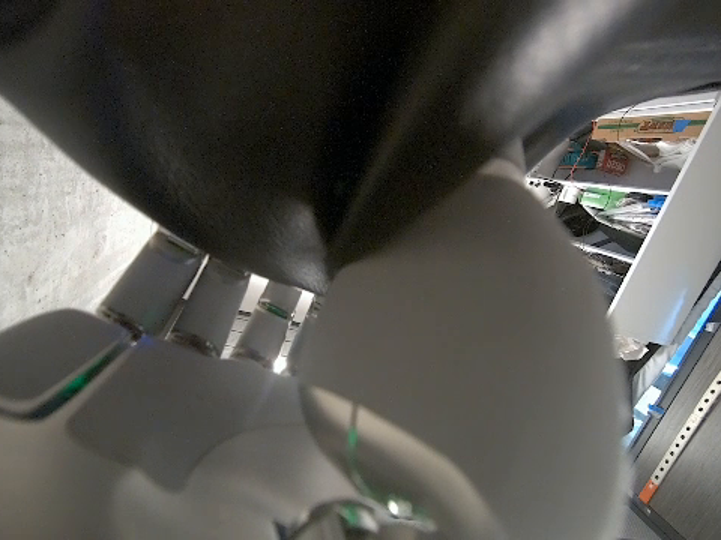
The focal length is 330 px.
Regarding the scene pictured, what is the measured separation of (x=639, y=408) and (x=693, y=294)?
23.49 inches

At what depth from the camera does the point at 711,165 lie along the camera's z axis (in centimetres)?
154.9

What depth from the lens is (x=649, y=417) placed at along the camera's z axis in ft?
6.17

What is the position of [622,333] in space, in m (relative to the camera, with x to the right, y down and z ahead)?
(1.285, 0.298, 1.827)

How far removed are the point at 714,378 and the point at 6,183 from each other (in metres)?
2.60

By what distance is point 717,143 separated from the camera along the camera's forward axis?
1515 millimetres

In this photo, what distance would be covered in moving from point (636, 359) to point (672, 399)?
231 mm

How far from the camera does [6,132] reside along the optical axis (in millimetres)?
557

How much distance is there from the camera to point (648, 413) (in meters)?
1.89

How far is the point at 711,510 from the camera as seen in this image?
160.2 centimetres

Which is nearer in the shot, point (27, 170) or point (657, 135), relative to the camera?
point (27, 170)

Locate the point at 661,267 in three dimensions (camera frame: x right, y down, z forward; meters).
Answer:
(1.357, -0.005, 1.710)

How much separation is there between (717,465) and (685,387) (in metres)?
0.31

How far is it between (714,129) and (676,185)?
20.3cm

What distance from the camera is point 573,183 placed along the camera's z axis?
2.22 meters

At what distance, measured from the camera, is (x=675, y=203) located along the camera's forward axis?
159.5cm

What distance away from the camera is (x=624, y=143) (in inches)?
77.14

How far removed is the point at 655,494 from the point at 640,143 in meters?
1.60

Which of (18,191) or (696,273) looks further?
(696,273)

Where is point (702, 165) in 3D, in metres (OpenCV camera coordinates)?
(1.362, -0.386, 1.546)
